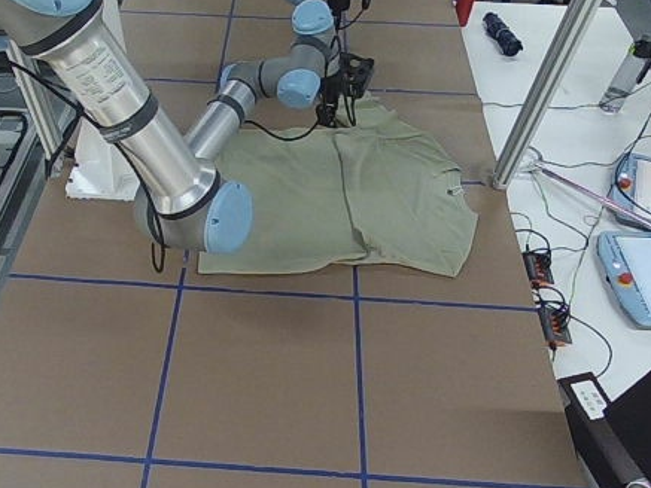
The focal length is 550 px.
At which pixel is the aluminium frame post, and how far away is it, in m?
(575, 20), 1.073 m
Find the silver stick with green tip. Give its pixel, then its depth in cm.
(642, 216), 147.7 cm
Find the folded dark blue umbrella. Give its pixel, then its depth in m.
(504, 36), 2.004 m
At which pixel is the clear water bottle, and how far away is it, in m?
(627, 76), 1.833 m
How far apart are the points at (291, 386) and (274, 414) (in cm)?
7.2
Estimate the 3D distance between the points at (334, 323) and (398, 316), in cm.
14.5
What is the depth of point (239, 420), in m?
1.06
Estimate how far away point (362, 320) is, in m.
1.21
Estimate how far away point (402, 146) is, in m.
1.53
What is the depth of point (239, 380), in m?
1.12
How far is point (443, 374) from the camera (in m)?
1.13
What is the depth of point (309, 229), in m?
1.35
